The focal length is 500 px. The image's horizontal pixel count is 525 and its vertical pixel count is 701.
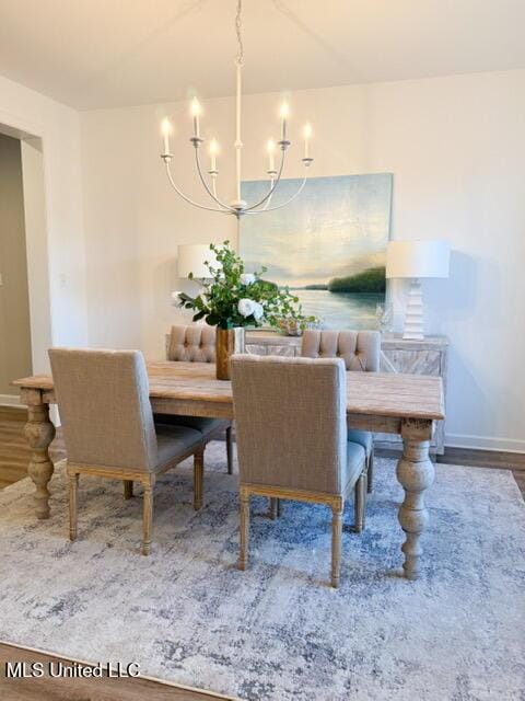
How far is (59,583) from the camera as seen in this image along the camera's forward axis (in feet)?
7.08

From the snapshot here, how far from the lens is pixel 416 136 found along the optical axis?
392 centimetres

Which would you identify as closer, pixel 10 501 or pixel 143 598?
pixel 143 598

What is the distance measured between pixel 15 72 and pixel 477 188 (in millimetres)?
3629

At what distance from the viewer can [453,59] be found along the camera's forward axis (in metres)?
3.50

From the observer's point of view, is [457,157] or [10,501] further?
[457,157]

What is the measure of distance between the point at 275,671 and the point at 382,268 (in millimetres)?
3087

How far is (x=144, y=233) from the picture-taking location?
4.70 metres

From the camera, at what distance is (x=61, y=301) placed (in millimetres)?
4672

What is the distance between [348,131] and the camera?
406 centimetres

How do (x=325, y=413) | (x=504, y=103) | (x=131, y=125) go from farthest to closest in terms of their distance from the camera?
(x=131, y=125), (x=504, y=103), (x=325, y=413)

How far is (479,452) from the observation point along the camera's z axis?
3.90 m

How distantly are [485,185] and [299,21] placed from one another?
6.03 ft

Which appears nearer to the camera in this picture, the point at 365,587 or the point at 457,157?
the point at 365,587

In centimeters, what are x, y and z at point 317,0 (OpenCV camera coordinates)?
(30, -189, 272)

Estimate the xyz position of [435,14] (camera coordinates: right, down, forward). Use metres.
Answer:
(1.00, -1.93, 2.88)

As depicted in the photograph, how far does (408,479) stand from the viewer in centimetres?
212

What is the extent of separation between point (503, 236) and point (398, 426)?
242 centimetres

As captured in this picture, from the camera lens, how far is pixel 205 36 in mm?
3191

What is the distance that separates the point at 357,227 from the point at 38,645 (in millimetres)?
3447

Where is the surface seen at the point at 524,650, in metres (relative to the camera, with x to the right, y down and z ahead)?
(0.92, 1.05, 1.76)

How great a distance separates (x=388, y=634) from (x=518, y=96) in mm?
3717

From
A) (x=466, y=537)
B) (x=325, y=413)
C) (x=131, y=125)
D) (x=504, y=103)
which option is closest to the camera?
(x=325, y=413)
